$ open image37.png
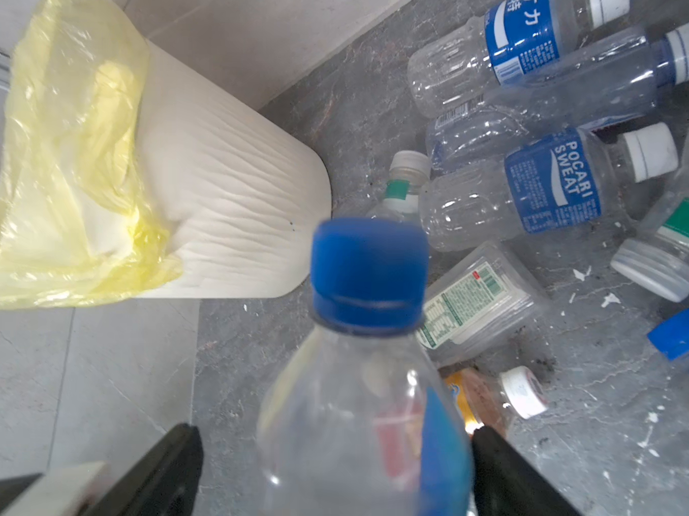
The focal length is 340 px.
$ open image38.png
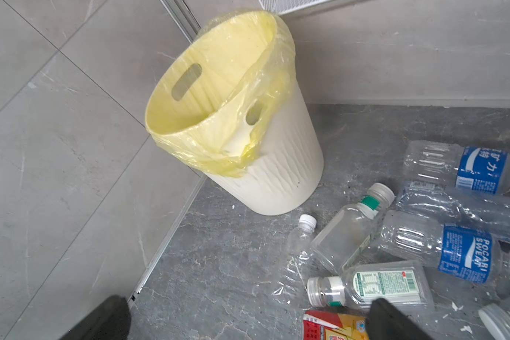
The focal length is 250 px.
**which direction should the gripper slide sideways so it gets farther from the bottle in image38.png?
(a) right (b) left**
(b)

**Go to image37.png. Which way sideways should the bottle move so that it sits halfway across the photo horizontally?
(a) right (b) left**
(b)

